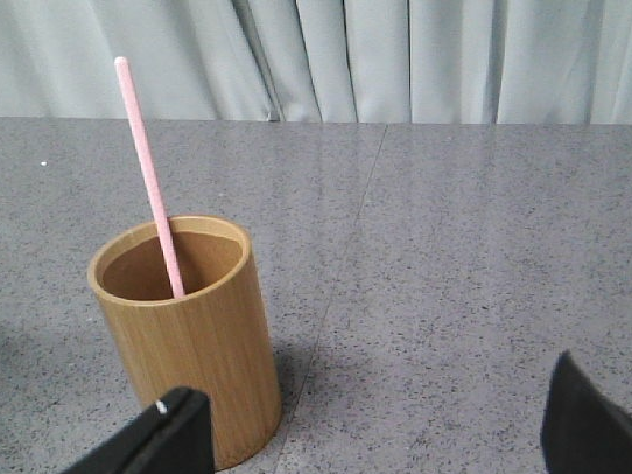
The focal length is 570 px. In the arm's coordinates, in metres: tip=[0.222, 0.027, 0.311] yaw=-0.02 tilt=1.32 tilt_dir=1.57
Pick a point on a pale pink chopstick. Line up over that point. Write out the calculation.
Pale pink chopstick: pixel (121, 63)
Spot straight below the gripper: below the image
Gap right in the image: about -0.130 m
Gap up in the image: about 0.233 m
Image right, in the arm's axes = (cos(yaw), sin(yaw)) = (cos(-0.02), sin(-0.02)) = (1.000, -0.020)
Image up, in the arm's axes = (-sin(yaw), cos(yaw)) = (0.020, 1.000)
Move = gap right * image right + gap up * image up = -0.130 * (1.000, -0.020) + 0.233 * (0.020, 1.000) = (-0.125, 0.236) m
Goal = tip + move = (0.222, 0.027) + (-0.125, 0.236) = (0.097, 0.263) m
Length of the move = sqrt((-0.125)^2 + 0.236^2) = 0.267 m
Lined up before moving (within 0.02 m)? 0.267 >= 0.02, so no
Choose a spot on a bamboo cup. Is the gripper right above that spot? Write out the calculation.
Bamboo cup: pixel (204, 341)
Spot straight below the gripper: below the image
Gap right in the image: about -0.092 m
Gap up in the image: about 0.136 m
Image right, in the arm's axes = (cos(yaw), sin(yaw)) = (cos(-0.02), sin(-0.02)) = (1.000, -0.020)
Image up, in the arm's axes = (-sin(yaw), cos(yaw)) = (0.020, 1.000)
Move = gap right * image right + gap up * image up = -0.092 * (1.000, -0.020) + 0.136 * (0.020, 1.000) = (-0.089, 0.138) m
Goal = tip + move = (0.222, 0.027) + (-0.089, 0.138) = (0.133, 0.165) m
Length of the move = sqrt((-0.089)^2 + 0.138^2) = 0.164 m
Lined up (within 0.02 m)? 0.164 >= 0.02, so no
